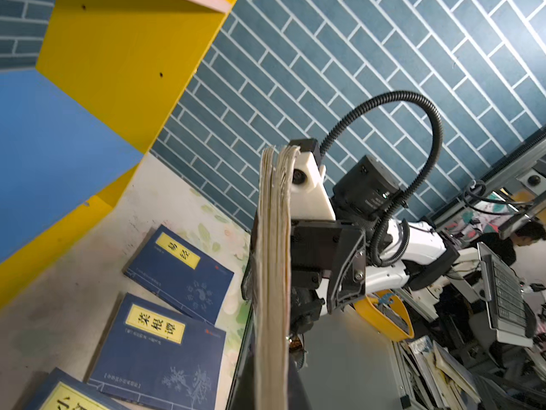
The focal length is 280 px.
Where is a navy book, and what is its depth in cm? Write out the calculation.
Pixel: (158, 362)
Edge pixels: (104, 339), (217, 381)
Apparent span = √((217 - 104)² + (381 - 339)²) = 121 px
Real span ≈ 18.7 cm
Depth = focal length × real span / apparent span = 280 × 18.7 / 121 = 43.3 cm
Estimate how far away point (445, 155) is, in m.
0.717
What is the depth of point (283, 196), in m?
0.097
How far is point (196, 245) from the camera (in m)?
0.647
